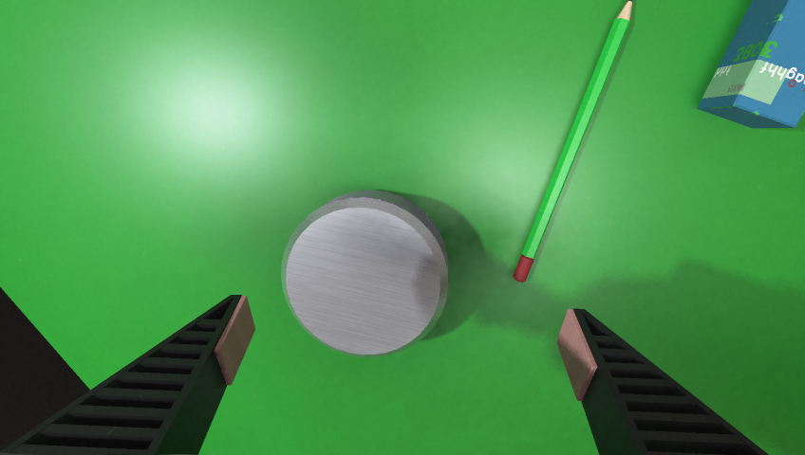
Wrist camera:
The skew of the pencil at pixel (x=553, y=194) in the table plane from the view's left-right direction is 73 deg.
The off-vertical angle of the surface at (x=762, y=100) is 90 deg.
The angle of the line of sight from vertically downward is 14 deg.
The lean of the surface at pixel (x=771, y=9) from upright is 0 deg.
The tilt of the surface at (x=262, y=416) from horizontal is 0 deg.
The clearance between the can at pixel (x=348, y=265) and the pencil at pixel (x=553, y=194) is 3.6cm.
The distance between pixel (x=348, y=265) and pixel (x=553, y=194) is 11.1cm.
